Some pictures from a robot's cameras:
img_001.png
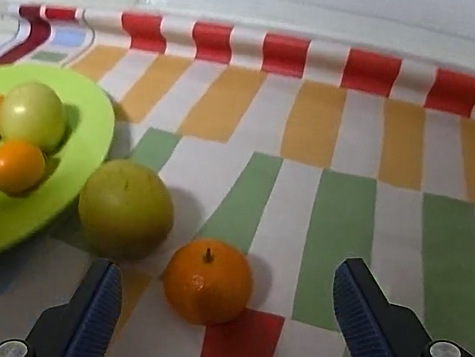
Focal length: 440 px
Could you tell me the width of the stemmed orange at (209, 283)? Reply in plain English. About 4.0 centimetres.
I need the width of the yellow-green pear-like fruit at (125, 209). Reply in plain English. 4.8 centimetres
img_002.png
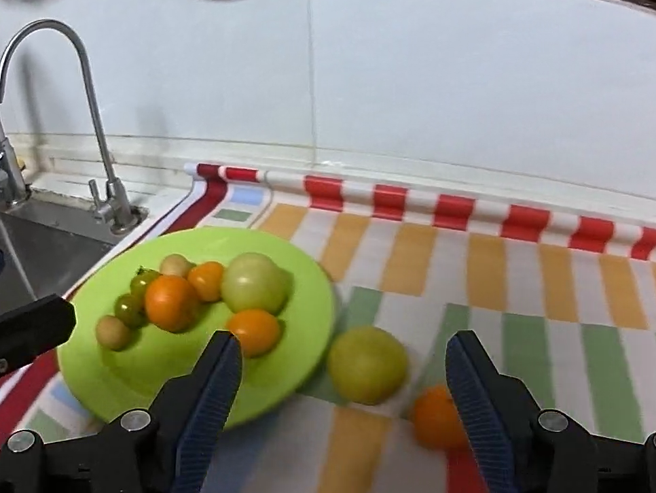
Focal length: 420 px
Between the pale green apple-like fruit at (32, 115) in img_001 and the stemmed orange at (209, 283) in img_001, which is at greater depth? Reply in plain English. The pale green apple-like fruit lies farther out.
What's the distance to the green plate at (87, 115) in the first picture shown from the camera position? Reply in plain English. It's 29.7 centimetres away.
